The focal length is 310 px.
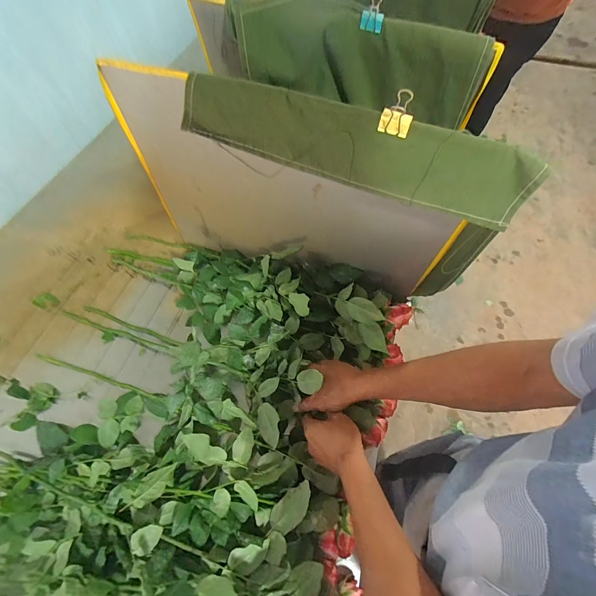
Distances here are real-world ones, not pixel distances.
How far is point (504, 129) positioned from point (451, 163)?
7.602ft

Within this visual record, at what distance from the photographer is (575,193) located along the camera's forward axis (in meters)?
1.750

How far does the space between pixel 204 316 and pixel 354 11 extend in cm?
57.0

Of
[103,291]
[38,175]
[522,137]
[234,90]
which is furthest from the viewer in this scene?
[522,137]

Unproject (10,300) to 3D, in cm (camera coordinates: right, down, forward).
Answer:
(-60.4, 0.4, 65.3)

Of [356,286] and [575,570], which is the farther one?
[356,286]

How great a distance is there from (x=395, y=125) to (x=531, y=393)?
0.347 meters

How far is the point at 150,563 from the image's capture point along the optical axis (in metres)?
0.409

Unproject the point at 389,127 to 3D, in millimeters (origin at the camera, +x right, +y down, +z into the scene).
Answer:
(102, -190, 336)

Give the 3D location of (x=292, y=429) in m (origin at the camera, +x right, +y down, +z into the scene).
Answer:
(-0.009, 0.234, 0.545)

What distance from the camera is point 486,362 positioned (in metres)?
0.391

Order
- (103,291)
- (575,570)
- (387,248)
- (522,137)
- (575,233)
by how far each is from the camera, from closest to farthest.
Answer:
(575,570)
(387,248)
(103,291)
(575,233)
(522,137)

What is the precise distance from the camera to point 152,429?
1.812ft

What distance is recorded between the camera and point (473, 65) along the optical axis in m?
0.450

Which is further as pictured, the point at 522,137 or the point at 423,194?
the point at 522,137

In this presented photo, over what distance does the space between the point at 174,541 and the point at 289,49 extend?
76.8 centimetres

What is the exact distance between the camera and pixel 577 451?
0.748 ft

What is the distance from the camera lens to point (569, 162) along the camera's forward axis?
73.70 inches

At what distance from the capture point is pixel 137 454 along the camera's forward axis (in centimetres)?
46.6

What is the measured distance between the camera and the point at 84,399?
56.4cm

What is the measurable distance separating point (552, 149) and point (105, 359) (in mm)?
2708

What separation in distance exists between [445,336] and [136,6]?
2009mm
